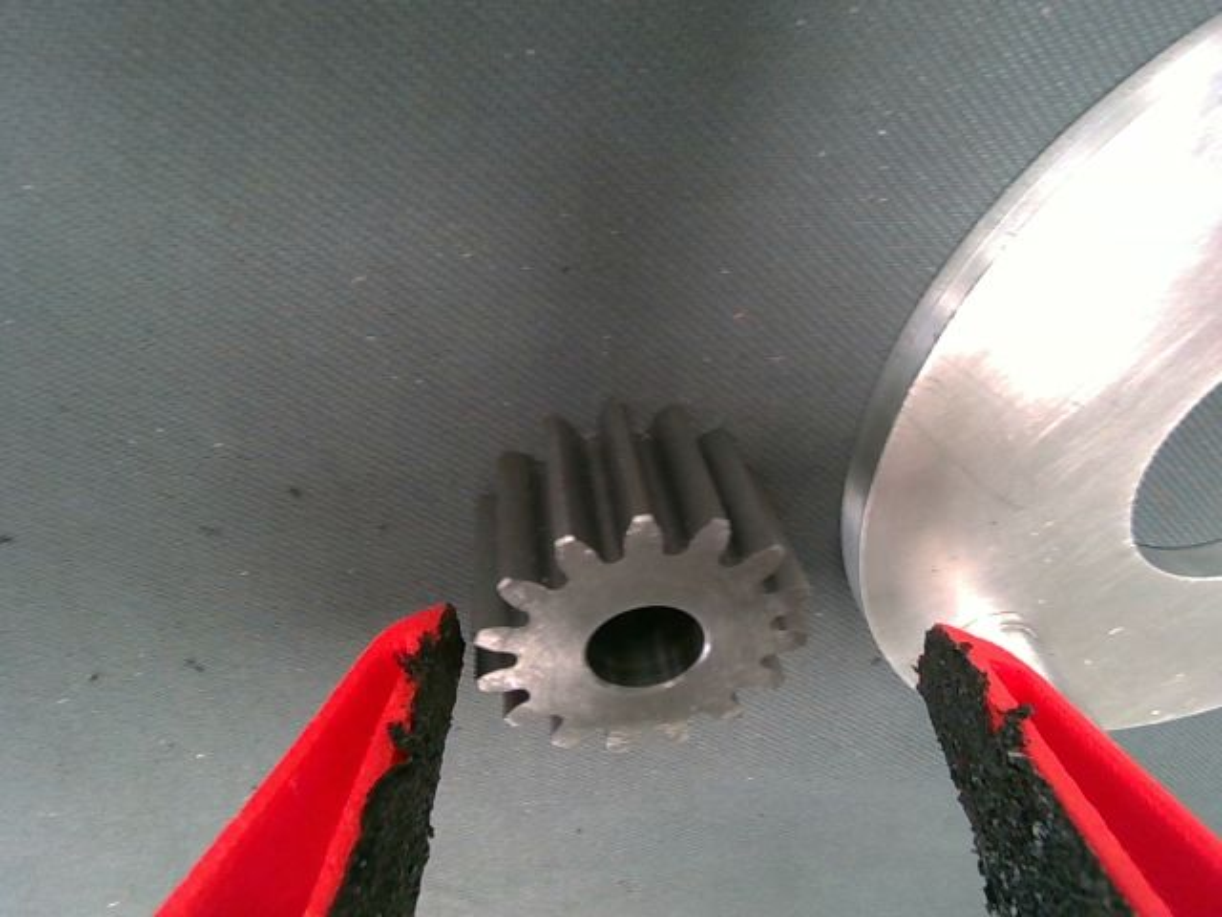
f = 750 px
What width must the gripper clear to close on the gear located at 642,583?
Answer: 39 mm
How far back from the lens is the gear located at 642,583?
Answer: 84 mm
